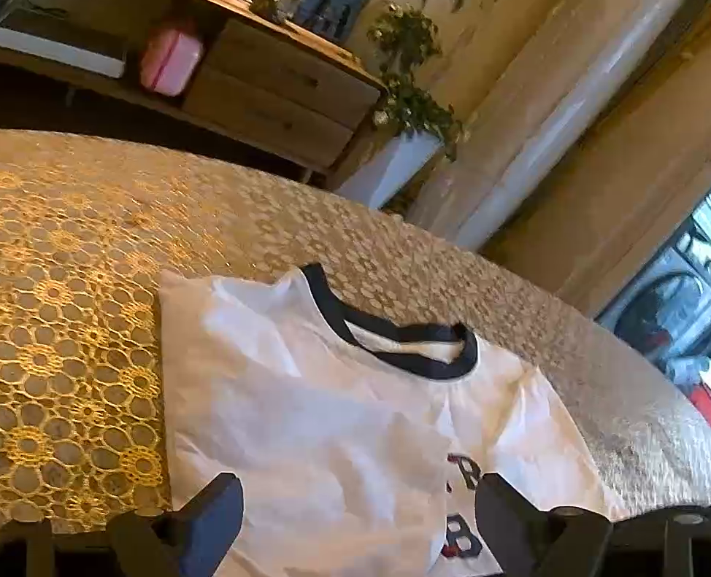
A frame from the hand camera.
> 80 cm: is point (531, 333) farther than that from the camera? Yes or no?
No.
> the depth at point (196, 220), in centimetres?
33.9 cm.
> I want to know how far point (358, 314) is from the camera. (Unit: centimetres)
Maybe 35.4 cm.
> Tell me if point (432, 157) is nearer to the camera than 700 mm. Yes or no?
No.
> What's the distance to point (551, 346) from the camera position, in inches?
The camera is 22.1 in from point (551, 346).
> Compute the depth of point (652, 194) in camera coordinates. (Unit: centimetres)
Approximately 155.9 cm.
